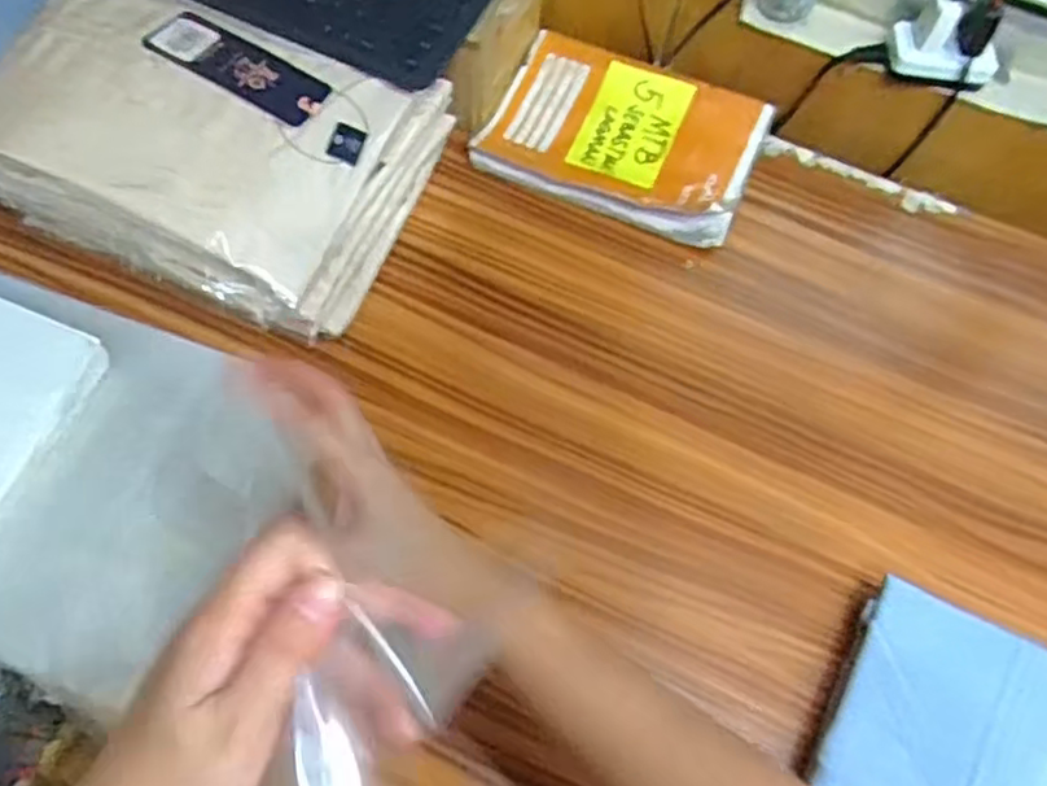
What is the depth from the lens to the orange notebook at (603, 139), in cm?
66.5
